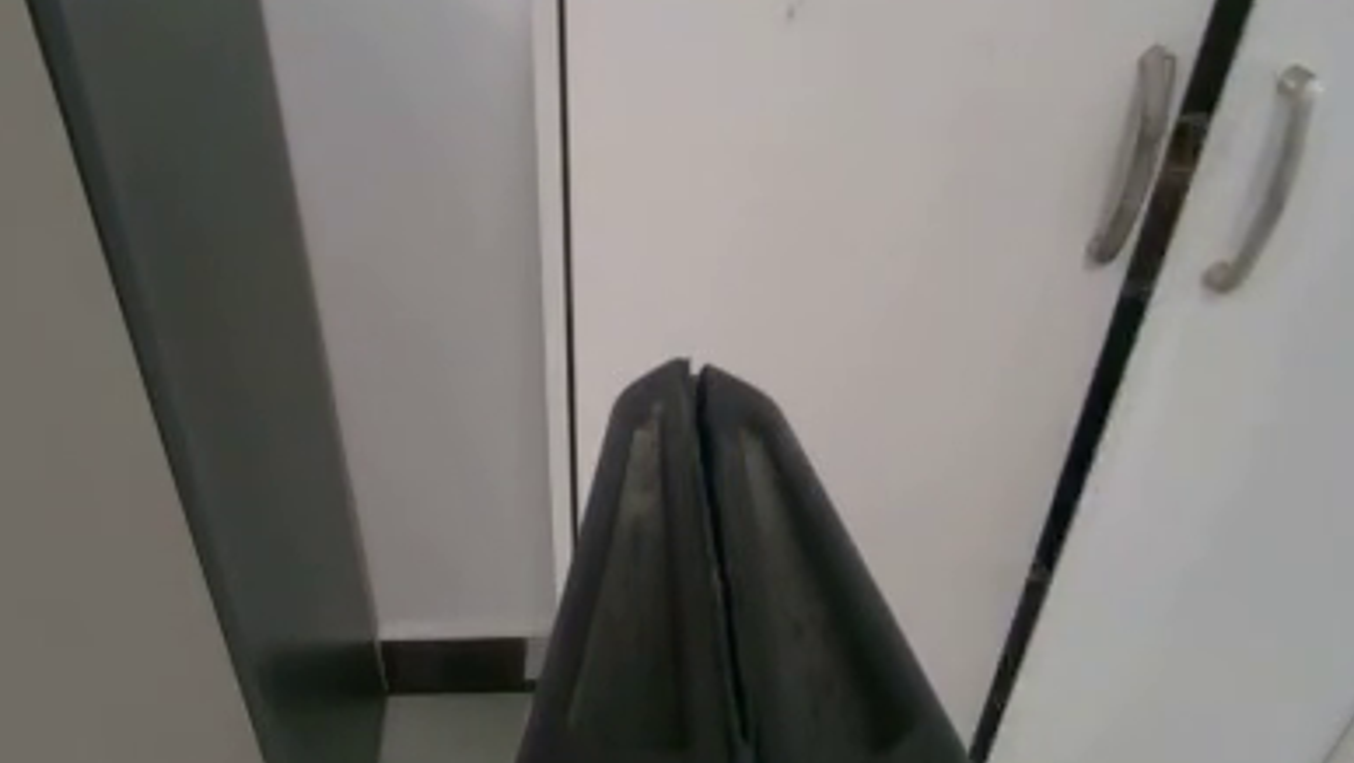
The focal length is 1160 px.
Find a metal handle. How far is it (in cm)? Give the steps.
Position in the image: (1152, 71)
Edge pixels: (1110, 261), (1166, 52)
Span in the image = √((1166 − 1110)² + (261 − 52)²) = 216 px
Physical span ≈ 8.5 cm
Depth = focal length × physical span ÷ span in the image = 1160 × 8.5 ÷ 216 = 45.6 cm
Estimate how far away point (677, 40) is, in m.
0.412
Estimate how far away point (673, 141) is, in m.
0.437
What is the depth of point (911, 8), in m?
0.409
